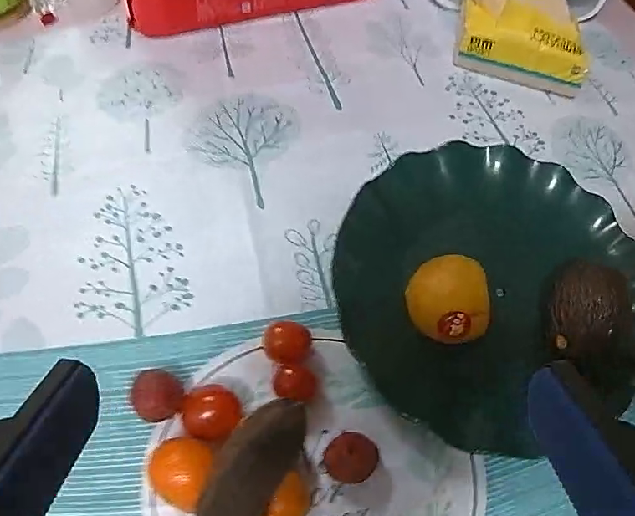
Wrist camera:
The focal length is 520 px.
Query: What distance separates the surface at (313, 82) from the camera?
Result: The surface at (313, 82) has a depth from the camera of 0.454 m.
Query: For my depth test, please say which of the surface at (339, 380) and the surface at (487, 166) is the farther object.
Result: Comparing how far the surface at (339, 380) and the surface at (487, 166) are from the camera, the farther is the surface at (487, 166).
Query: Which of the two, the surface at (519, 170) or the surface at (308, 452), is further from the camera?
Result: For the surface at (519, 170) versus the surface at (308, 452), the deeper object is the surface at (519, 170).
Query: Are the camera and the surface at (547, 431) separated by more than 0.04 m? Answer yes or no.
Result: yes
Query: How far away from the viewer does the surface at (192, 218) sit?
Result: The surface at (192, 218) appears at a camera distance of 0.370 m.
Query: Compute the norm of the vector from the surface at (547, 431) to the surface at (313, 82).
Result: As the crow flies, the surface at (547, 431) to the surface at (313, 82) is 0.409 m.
